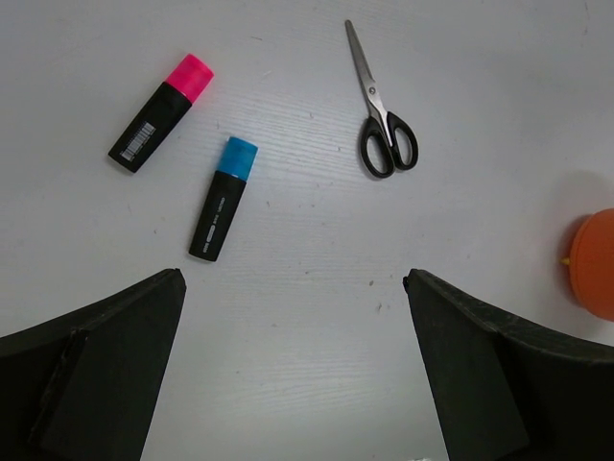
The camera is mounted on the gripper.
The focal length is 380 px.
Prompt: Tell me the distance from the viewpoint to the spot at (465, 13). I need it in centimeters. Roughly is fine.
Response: Roughly 42 cm.

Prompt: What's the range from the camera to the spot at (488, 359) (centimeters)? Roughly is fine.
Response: Roughly 8 cm.

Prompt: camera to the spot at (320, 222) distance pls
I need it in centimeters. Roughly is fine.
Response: Roughly 36 cm.

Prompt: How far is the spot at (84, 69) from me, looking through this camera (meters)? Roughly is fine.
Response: Roughly 0.28 m.

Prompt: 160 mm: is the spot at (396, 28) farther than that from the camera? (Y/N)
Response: Y.

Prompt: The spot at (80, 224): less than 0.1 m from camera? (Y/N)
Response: N.

